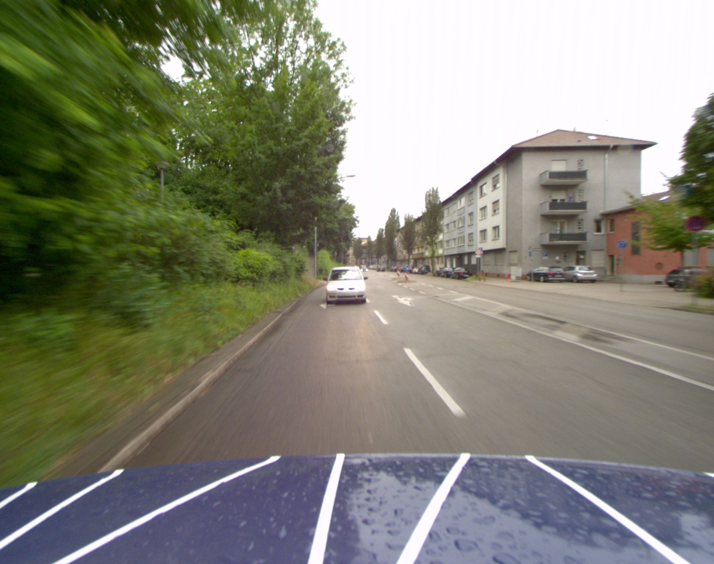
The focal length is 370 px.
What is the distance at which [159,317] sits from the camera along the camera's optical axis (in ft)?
18.0

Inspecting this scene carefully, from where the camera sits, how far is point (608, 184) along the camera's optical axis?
36.6m

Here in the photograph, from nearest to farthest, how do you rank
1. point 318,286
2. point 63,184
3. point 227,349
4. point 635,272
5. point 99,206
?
1. point 63,184
2. point 99,206
3. point 227,349
4. point 318,286
5. point 635,272

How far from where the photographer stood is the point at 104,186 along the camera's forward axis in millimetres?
4733

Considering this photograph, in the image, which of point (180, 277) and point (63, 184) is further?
point (180, 277)

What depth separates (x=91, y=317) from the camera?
4991 millimetres

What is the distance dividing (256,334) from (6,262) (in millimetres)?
5297

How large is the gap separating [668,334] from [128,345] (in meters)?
11.4

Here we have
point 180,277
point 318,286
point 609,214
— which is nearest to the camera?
point 180,277

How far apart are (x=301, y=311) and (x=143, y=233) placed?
28.7 ft

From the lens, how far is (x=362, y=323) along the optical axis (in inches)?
442

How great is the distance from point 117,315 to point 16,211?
189 centimetres

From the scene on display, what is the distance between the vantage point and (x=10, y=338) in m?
3.87

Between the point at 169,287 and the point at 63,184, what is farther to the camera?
the point at 169,287

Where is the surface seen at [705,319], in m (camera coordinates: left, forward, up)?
(-11.28, 12.57, -1.20)

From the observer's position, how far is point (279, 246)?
66.7 feet

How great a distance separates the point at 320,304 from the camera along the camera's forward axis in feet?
53.1

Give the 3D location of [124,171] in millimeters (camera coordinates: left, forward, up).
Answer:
(3155, 4811, 1502)

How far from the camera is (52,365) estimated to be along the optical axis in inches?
155

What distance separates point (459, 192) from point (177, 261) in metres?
54.2

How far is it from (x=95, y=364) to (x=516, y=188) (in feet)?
135

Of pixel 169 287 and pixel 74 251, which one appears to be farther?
pixel 169 287

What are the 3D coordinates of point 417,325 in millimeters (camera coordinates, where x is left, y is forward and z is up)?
(-1685, 10573, -1218)
